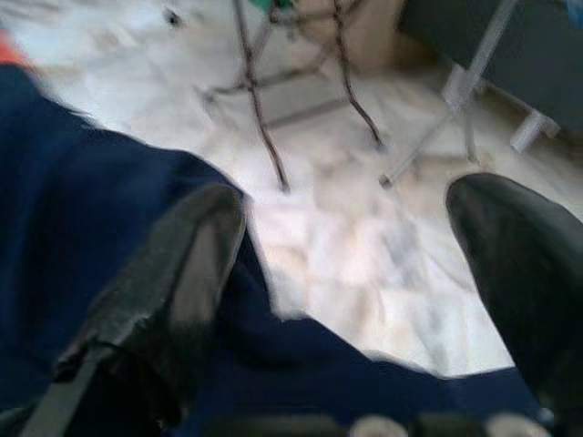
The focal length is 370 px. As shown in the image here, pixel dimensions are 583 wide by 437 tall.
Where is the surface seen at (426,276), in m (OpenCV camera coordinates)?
(0.387, 0.176, 1.058)

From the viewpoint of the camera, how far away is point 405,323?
3.141ft

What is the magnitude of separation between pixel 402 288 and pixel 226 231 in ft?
3.31

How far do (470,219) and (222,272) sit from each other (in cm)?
6.2

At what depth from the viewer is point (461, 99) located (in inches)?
45.62

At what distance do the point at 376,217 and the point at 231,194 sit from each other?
1130 millimetres

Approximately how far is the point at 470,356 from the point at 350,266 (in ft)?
1.23

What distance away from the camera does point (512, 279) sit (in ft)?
0.25

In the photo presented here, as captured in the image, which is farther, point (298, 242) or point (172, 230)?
point (298, 242)

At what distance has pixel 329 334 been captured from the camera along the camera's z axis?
12.8 cm

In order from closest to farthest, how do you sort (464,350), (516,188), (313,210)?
(516,188), (464,350), (313,210)

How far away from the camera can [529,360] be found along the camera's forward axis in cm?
7.3

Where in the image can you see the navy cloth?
(82, 208)

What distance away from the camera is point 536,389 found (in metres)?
0.07

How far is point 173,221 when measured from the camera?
7.3 cm

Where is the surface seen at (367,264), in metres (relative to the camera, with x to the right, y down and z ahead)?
(0.218, 0.142, 1.064)

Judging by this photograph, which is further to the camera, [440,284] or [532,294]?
[440,284]

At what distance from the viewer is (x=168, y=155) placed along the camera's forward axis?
156mm
